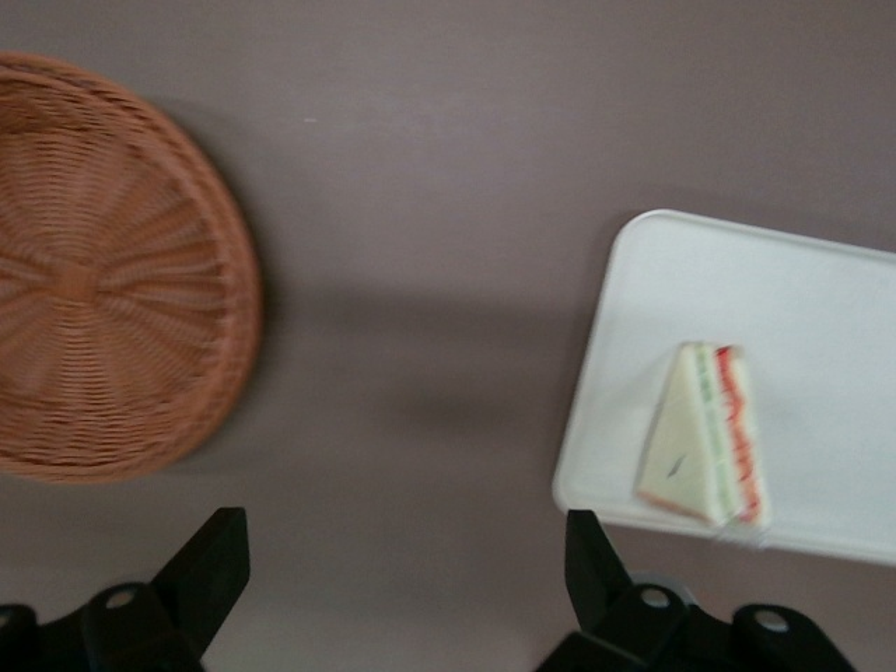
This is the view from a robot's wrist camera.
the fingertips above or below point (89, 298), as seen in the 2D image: Below
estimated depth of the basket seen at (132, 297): 0.410 metres
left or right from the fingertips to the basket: Left
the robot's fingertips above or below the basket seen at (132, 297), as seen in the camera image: Below
